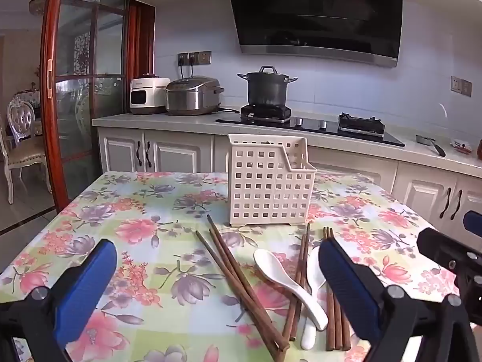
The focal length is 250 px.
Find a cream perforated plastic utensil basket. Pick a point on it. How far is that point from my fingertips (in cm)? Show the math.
Where the fingertips would meet: pixel (217, 236), depth ≈ 13.1 cm
Cream perforated plastic utensil basket: pixel (273, 175), depth ≈ 39.4 cm
Ahead = object depth - fingertip depth = 39.4 - 13.1 = 26.3 cm
Right of the fingertips ≈ 9.1 cm
Down from the fingertips ≈ -3.0 cm
Total distance = √(ahead² + right² + down²) = √(26.3² + 9.1² + (-3.0)²) = 28.0 cm
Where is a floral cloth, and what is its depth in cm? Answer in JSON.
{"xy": [169, 341], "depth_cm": 20.6}
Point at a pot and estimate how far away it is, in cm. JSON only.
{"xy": [266, 87], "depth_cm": 107.1}
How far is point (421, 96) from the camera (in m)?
1.00
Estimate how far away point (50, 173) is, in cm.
121.2
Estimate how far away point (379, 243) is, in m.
0.36
